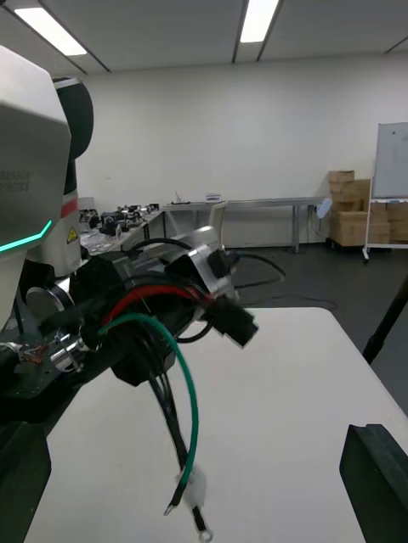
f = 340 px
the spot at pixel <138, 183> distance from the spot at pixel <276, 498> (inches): 187.6
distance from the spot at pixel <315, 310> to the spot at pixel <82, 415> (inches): 32.8
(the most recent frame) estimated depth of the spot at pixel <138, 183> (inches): 191.6
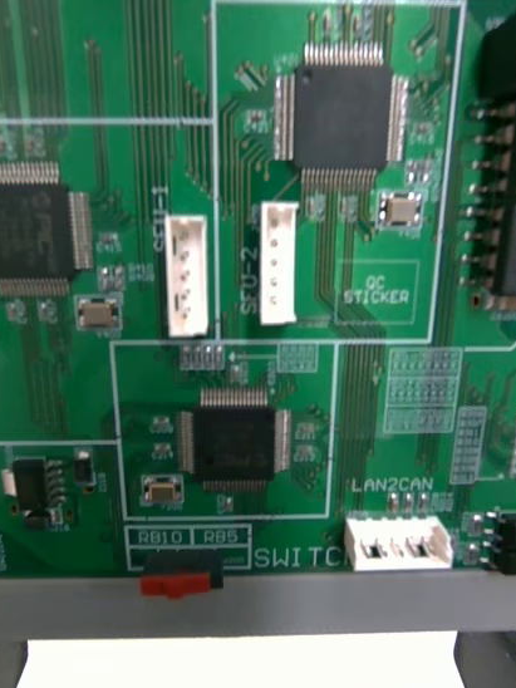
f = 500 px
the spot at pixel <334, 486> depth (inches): 2.5
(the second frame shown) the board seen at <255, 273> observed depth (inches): 2.2
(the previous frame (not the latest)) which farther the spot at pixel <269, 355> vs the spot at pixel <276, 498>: spot at pixel <269, 355>
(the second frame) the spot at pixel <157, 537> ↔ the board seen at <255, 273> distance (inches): 1.4
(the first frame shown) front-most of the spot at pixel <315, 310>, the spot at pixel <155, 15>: spot at pixel <315, 310>
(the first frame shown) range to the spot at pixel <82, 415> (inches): 28.5
